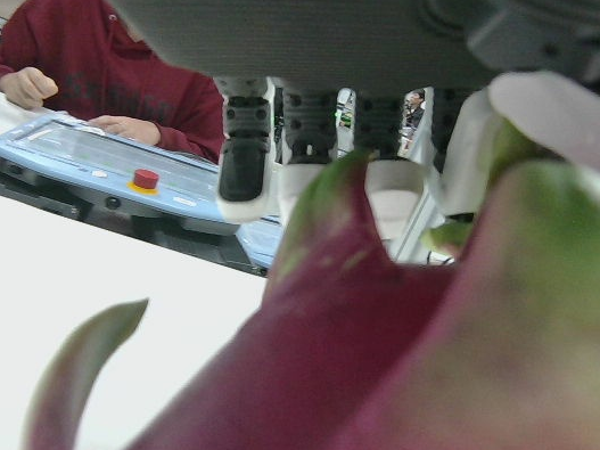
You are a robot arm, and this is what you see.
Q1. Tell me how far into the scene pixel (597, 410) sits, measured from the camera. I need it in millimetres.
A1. 71 mm

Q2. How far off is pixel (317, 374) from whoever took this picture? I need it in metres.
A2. 0.082 m

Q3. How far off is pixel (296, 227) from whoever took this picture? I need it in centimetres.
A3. 11.3 cm

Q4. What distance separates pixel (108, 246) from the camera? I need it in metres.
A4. 0.513 m

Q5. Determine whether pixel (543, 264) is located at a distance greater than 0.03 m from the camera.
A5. yes

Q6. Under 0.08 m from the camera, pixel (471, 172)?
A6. no

